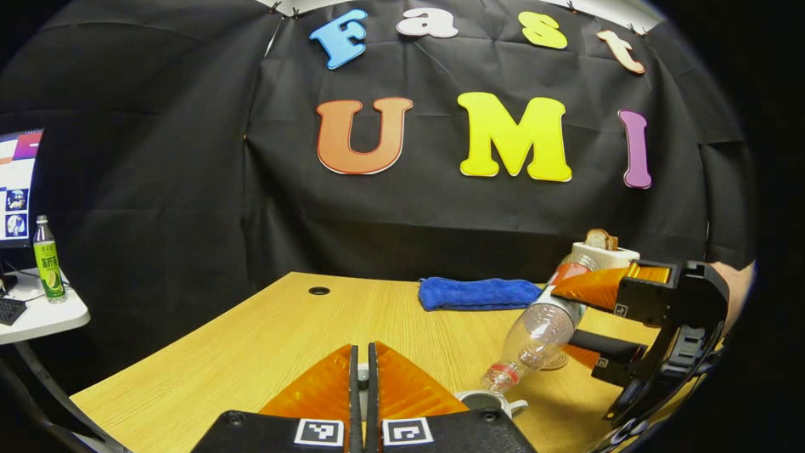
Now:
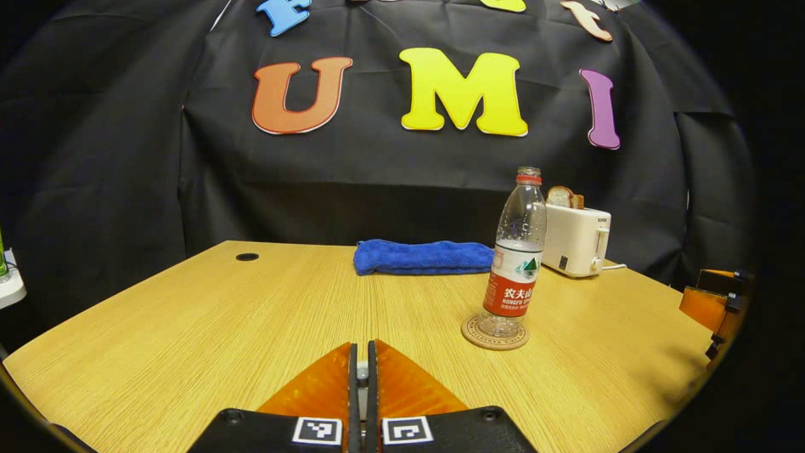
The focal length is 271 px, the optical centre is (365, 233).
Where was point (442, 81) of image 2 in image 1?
[497, 127]
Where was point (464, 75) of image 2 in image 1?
[517, 121]
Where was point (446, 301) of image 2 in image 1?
[503, 334]
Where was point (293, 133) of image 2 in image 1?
[359, 174]
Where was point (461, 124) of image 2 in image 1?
[514, 171]
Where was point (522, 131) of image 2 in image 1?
[567, 176]
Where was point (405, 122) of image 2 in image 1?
[464, 168]
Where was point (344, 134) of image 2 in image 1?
[407, 177]
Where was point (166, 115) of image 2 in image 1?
[228, 144]
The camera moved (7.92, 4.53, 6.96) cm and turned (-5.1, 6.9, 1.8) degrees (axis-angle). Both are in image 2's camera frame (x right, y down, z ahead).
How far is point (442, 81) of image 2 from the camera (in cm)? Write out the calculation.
Match in image 1: (497, 127)
Lens distortion: too large to triangulate
Depth ≈ 58.2 cm
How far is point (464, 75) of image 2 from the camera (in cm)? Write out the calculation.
Match in image 1: (517, 121)
Lens distortion: too large to triangulate
Depth ≈ 56.8 cm
